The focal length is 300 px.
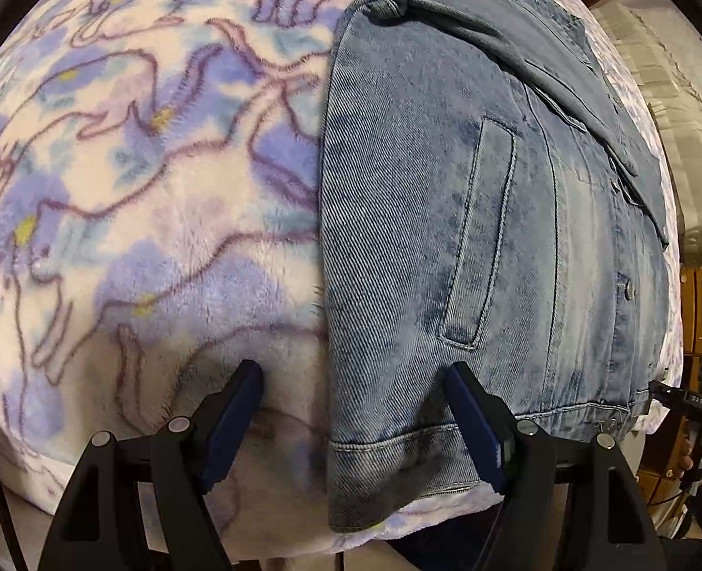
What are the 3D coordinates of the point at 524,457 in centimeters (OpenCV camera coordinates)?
(4.9, 4.8, 6.4)

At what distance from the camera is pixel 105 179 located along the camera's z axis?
0.087m

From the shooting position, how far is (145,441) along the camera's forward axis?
66 millimetres

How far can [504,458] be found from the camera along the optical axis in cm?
6.7

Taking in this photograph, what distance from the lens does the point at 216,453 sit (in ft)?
0.224

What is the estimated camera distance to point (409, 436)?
0.391 feet

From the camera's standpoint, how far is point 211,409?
8.0 cm

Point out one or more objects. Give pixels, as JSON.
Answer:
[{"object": "fleece blanket", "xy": [135, 193]}, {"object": "denim jacket", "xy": [450, 213]}, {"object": "button placket", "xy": [627, 290]}, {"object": "welt pocket", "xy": [484, 232]}]

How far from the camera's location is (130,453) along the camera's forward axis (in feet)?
0.195

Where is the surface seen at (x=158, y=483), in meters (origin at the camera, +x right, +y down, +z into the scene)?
(-0.048, 0.048, 0.050)

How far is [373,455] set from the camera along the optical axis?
113mm
